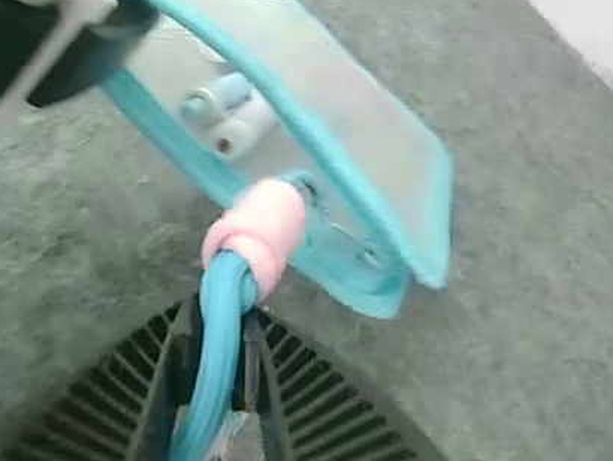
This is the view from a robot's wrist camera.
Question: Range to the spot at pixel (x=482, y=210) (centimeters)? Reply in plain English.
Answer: In camera coordinates, the spot at pixel (x=482, y=210) has a depth of 35.2 cm.

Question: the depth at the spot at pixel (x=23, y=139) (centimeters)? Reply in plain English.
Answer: The distance between the lens and the spot at pixel (x=23, y=139) is 27.9 cm.

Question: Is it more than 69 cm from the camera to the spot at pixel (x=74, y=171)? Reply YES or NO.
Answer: NO

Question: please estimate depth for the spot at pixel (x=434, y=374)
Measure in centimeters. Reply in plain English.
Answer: From the lens, the spot at pixel (x=434, y=374) is about 30.0 cm away.

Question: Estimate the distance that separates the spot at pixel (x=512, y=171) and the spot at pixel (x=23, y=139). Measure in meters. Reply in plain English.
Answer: The 3D distance between the spot at pixel (x=512, y=171) and the spot at pixel (x=23, y=139) comes to 0.249 m.

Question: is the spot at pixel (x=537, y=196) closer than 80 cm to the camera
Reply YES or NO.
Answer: YES

